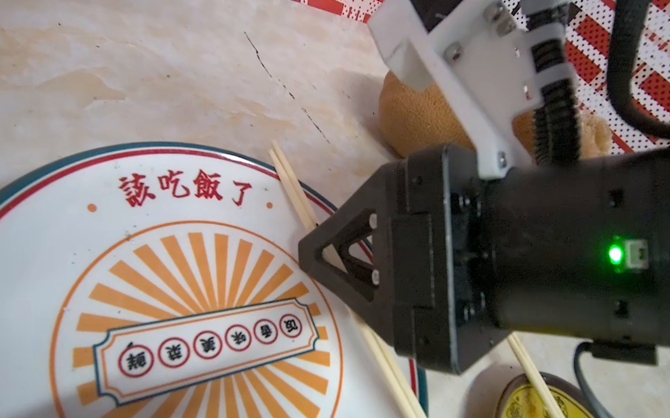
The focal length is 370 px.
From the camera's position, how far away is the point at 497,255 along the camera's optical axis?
0.395ft

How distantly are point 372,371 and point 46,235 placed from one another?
15.9 cm

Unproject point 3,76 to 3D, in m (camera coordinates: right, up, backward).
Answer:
(-0.181, 0.066, -0.207)

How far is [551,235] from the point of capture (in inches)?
4.40

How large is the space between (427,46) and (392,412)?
153 mm

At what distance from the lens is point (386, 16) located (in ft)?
0.512

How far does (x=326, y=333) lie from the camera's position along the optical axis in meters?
0.194

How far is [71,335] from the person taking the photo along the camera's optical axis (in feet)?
0.453

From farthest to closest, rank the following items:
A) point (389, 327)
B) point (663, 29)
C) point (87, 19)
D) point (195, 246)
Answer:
point (663, 29), point (87, 19), point (195, 246), point (389, 327)

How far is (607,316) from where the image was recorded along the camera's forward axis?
4.02 inches

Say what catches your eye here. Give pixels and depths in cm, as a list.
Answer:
- sticks (294, 182): 22.5 cm

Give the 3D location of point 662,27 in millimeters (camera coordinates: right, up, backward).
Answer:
(416, 214, -489)

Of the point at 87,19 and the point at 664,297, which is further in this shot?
the point at 87,19

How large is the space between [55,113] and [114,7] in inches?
5.22

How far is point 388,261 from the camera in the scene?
0.423ft

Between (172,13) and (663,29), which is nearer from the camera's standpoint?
(172,13)

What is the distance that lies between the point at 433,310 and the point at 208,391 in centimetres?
10.0

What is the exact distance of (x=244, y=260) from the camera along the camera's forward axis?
0.199 metres
